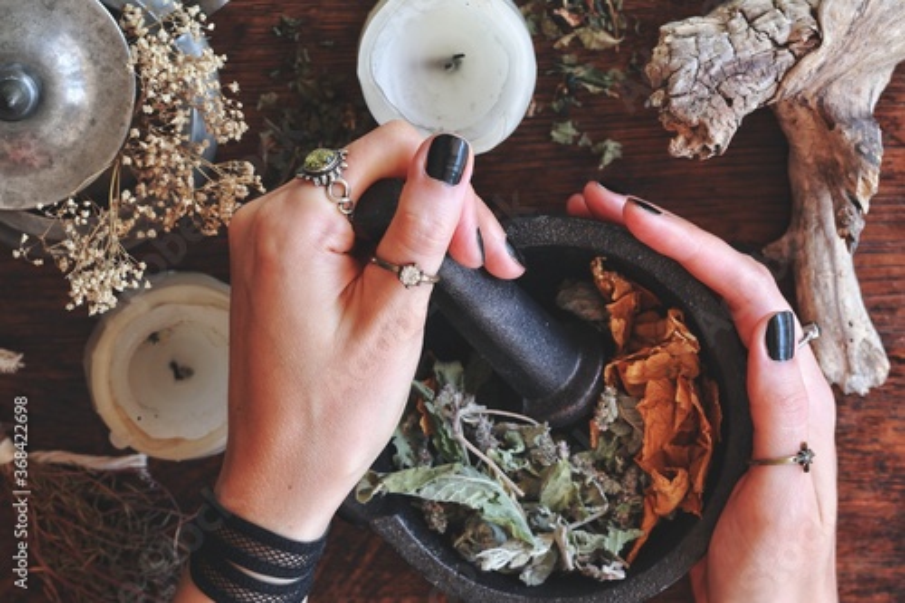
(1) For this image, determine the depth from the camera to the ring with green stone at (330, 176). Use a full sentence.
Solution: Judging by eye, the ring with green stone at (330, 176) is 52.7 centimetres from the camera.
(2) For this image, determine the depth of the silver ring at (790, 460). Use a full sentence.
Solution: Judging by eye, the silver ring at (790, 460) is 56.5 centimetres from the camera.
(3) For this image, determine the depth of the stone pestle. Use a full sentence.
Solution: Judging by eye, the stone pestle is 55.1 centimetres from the camera.
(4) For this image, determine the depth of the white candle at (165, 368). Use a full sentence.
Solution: Judging by eye, the white candle at (165, 368) is 64.1 centimetres from the camera.
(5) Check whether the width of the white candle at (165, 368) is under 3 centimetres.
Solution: no
